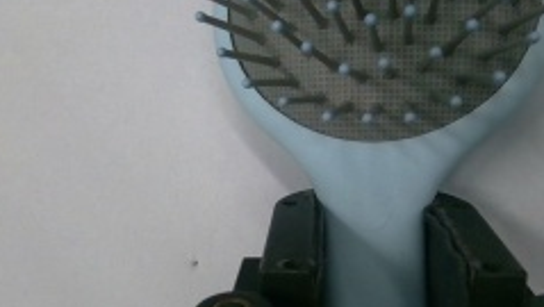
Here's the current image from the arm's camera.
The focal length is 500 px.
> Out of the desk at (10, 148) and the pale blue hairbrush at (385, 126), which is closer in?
pale blue hairbrush
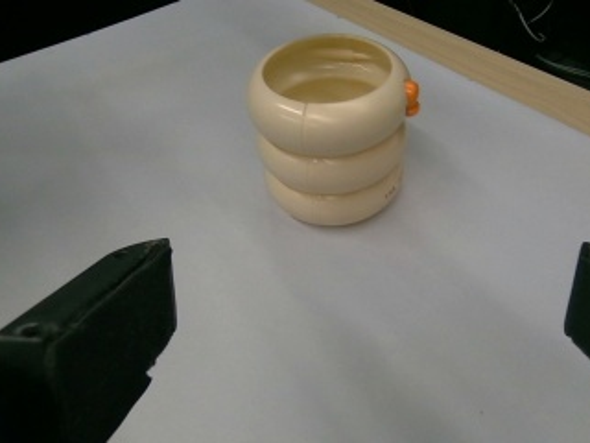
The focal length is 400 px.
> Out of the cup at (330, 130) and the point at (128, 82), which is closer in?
cup at (330, 130)
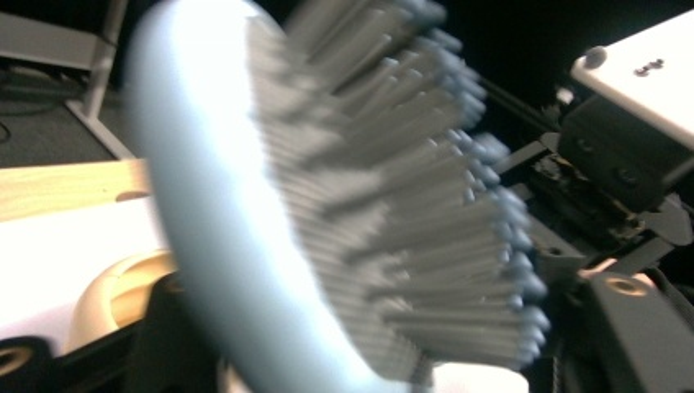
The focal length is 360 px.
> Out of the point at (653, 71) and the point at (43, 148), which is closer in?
point at (653, 71)
